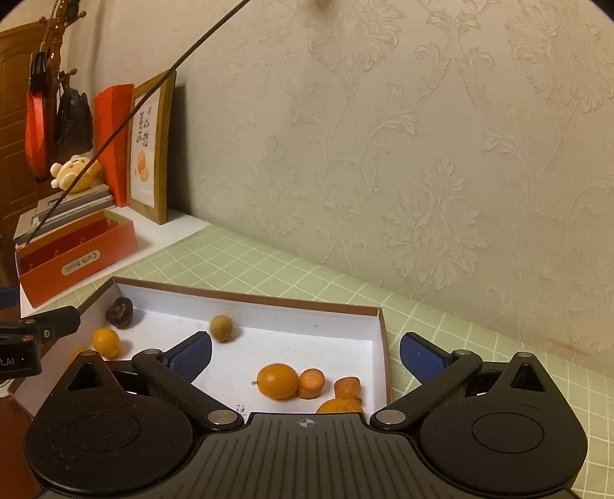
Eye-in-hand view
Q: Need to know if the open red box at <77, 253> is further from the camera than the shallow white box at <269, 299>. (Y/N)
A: Y
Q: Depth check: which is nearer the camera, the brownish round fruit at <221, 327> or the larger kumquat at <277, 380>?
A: larger kumquat
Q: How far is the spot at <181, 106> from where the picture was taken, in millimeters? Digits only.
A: 527
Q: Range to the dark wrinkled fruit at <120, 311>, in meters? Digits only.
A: 0.285
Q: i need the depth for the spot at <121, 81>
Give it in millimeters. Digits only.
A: 691
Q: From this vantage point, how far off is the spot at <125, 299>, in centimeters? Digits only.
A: 29.6
